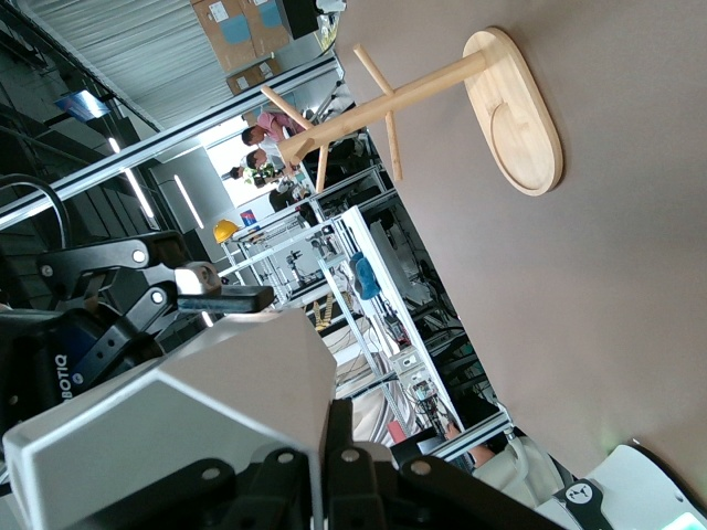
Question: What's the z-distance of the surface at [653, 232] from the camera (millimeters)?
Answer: It's about 437 mm away.

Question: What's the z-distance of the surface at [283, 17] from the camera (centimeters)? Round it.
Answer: The depth is 104 cm.

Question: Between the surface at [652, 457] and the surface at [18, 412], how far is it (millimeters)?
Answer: Estimated: 787 mm.

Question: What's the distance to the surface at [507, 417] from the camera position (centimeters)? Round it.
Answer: Somewhere near 134 cm.

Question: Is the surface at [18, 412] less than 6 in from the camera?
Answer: No

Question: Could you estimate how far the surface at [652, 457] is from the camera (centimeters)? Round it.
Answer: Somewhere near 64 cm.

